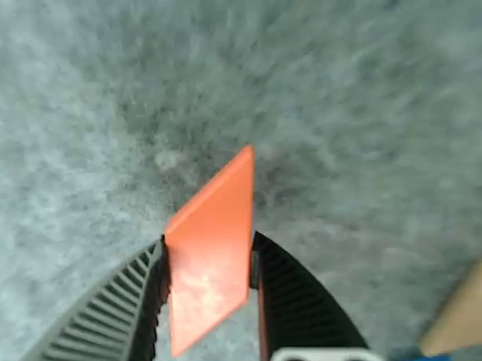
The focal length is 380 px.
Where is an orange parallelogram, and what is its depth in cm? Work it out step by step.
Pixel: (209, 234)
Endpoints: (168, 249), (250, 251)
Span in the image = √((250 - 168)² + (251 - 249)²) = 82 px
True span ≈ 2.6 cm
Depth = focal length × true span / span in the image = 380 × 2.6 / 82 = 12.0 cm
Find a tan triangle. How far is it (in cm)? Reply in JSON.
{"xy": [457, 328], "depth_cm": 15.5}
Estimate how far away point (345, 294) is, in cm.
15.5
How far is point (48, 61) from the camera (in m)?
0.111
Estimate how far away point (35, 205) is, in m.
0.132
